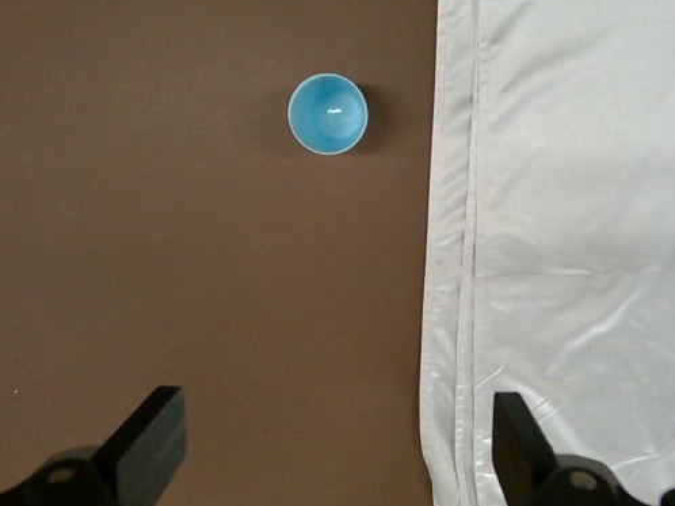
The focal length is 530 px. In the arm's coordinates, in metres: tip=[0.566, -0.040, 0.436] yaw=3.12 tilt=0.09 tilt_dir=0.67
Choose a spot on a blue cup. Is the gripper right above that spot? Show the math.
Blue cup: at (328, 110)
Spot straight below the gripper: (391, 216)
Gap right in the image ≈ -0.065 m
Gap up in the image ≈ 0.118 m
Image right, in the arm's axes = (cos(yaw), sin(yaw)) = (cos(3.12), sin(3.12)) = (-1.000, 0.022)
Image up, in the arm's axes = (-sin(yaw), cos(yaw)) = (-0.022, -1.000)
Move = gap right × image right + gap up × image up = -0.065 × (-1.000, 0.022) + 0.118 × (-0.022, -1.000) = (0.062, -0.119) m
Target = tip + move = (0.566, -0.040) + (0.062, -0.119) = (0.628, -0.159) m
Length of the move = √(0.062² + (-0.119)²) = 0.134 m
Lined up (within 0.02 m)? 0.134 ≥ 0.02, so no
